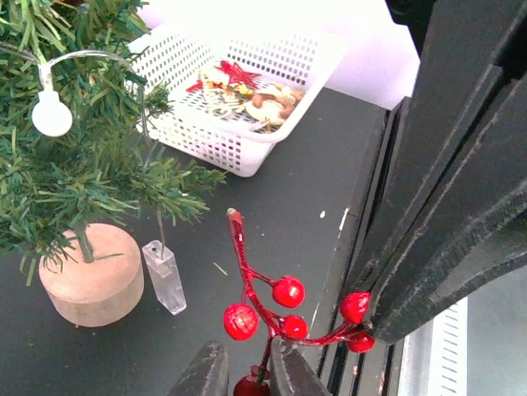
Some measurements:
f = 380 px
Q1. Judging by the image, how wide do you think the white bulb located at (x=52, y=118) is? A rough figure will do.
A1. 15 millimeters

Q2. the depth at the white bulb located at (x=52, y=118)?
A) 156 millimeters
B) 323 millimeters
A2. A

